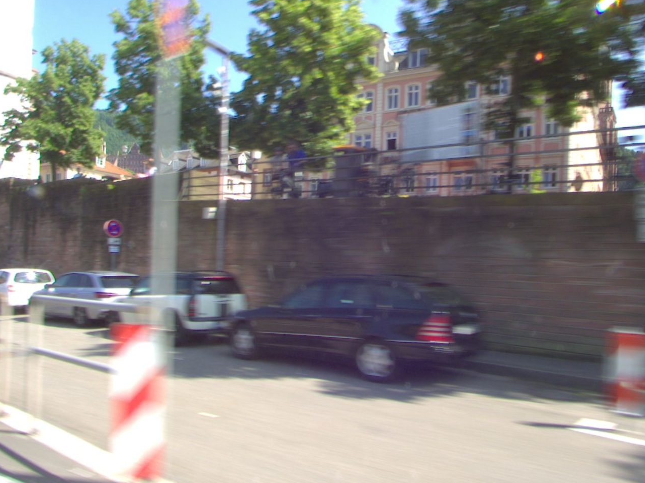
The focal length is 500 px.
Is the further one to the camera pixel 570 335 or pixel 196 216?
pixel 196 216

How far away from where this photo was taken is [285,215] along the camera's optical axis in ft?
40.7

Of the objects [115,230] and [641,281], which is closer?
[641,281]

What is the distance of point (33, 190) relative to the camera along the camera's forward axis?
23.6 meters

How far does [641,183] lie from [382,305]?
4.58 m

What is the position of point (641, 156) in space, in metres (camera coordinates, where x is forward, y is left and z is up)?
(7.67, -5.02, 1.28)

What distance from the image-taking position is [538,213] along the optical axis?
27.4 feet

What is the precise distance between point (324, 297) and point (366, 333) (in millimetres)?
1015

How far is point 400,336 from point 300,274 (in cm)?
569

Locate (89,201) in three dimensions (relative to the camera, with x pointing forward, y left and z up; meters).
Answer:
(20.19, 9.20, 1.48)

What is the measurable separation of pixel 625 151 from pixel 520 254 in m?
2.32

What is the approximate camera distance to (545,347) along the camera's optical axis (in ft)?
26.5

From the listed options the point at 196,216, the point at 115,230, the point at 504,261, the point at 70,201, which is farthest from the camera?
the point at 70,201

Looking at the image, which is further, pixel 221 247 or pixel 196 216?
pixel 196 216

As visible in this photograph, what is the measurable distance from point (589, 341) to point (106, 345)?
8.85 m

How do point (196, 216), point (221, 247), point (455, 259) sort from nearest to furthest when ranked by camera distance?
point (455, 259) < point (221, 247) < point (196, 216)

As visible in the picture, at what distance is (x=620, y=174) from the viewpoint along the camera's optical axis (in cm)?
830

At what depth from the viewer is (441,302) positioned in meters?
6.34

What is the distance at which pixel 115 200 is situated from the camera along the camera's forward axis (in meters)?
18.9

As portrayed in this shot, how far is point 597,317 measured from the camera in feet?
25.0

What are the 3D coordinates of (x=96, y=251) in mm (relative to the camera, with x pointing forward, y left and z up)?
(19534, 8662, -403)

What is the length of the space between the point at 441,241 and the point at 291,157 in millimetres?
6051

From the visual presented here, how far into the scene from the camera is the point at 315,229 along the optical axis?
11.6 m
